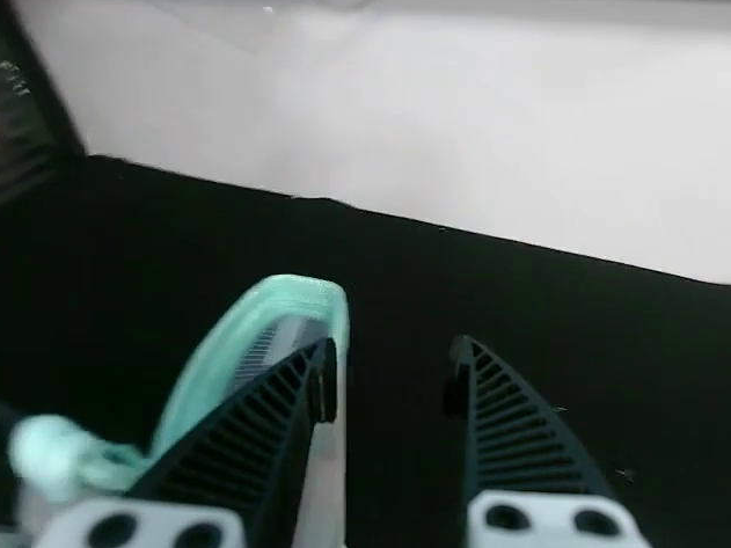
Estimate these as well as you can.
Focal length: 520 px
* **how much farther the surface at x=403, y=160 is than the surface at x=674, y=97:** 6 in
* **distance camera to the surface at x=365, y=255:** 22 in
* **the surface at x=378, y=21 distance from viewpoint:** 18 in
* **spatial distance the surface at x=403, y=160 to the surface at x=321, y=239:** 5 in
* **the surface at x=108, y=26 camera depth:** 24 in
